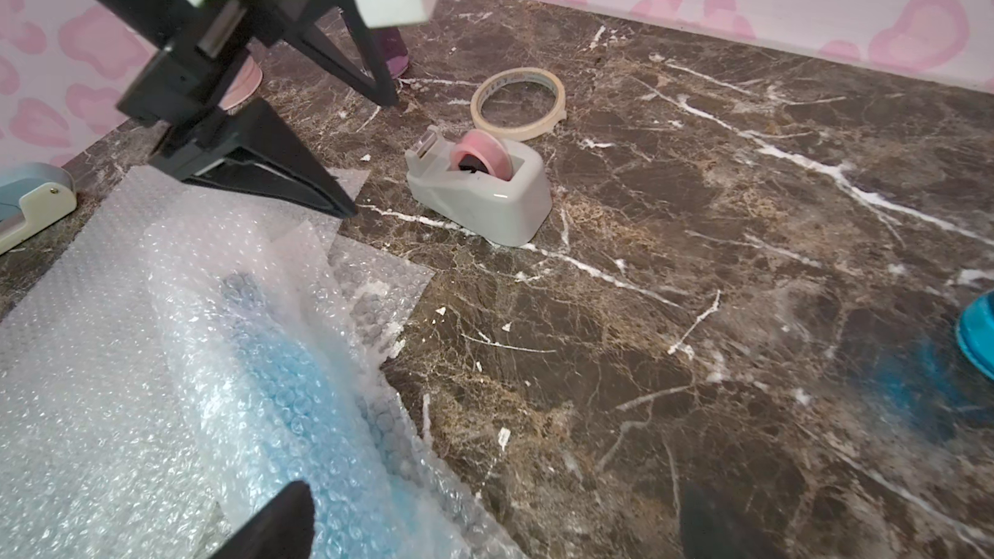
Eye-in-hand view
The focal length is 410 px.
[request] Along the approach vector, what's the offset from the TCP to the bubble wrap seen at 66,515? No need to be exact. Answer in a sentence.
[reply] Projected onto the approach axis, the distance from the fingertips to the bubble wrap seen at 66,515 comes to 0.11 metres.
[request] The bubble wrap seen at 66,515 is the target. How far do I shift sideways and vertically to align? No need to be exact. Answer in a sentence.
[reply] The horizontal and vertical correction to target the bubble wrap seen at 66,515 is 0.28 metres to the left and 0.17 metres down.
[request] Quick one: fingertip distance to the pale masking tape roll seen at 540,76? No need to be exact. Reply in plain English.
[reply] Distance from the fingertips to the pale masking tape roll seen at 540,76: 0.39 metres.
